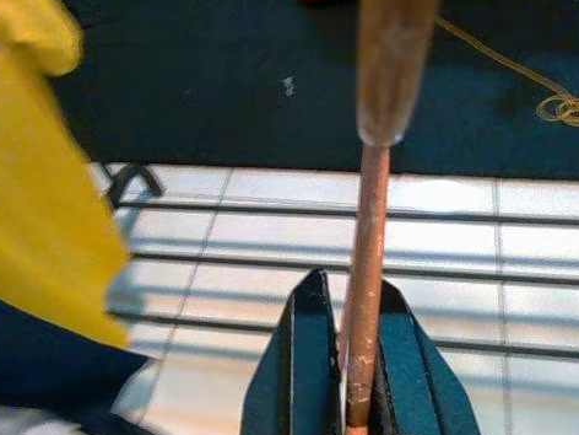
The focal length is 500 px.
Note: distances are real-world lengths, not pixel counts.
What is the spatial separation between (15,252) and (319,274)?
0.53 metres

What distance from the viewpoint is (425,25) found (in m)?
0.06

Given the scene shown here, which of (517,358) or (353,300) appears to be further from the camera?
(517,358)

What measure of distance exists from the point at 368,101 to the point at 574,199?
0.93m

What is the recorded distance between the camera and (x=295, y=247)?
90.0 centimetres

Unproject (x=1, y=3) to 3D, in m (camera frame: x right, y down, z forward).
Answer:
(-0.273, -0.203, 0.479)

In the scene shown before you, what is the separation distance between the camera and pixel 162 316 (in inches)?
33.95

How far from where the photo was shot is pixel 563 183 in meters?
0.89

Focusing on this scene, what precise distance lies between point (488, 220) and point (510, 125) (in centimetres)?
24.4

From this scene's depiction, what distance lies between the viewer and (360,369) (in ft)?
0.25

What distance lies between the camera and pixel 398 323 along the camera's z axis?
8.3 centimetres

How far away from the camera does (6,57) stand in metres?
0.50

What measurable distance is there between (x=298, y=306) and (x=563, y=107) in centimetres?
108.7

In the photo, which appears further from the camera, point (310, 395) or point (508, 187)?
point (508, 187)

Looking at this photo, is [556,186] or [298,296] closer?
[298,296]

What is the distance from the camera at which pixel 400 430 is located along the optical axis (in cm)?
6.8

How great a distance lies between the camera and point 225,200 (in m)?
1.00

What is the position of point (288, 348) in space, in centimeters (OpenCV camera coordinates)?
(0.0, 2.0, 7.8)

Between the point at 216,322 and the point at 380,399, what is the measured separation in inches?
31.00

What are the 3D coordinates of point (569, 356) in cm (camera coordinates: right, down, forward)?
(40.0, 19.9, 70.7)

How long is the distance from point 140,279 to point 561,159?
806mm
